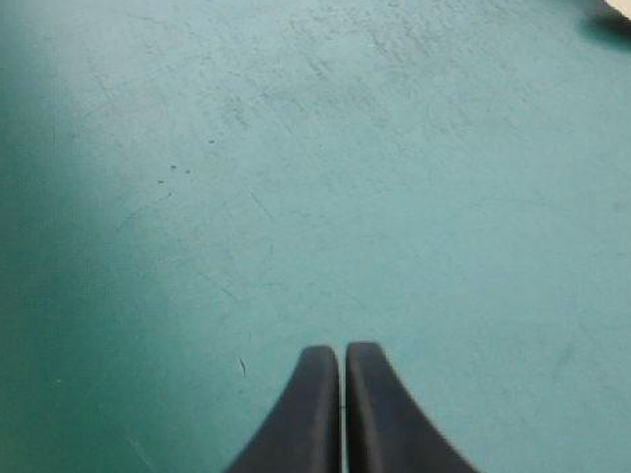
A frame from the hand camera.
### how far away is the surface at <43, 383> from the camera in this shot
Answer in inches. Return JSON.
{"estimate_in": 12.4}

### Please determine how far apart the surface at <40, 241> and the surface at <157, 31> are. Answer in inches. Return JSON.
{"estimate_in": 8.5}

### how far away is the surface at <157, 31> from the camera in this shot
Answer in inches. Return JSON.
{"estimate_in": 20.3}

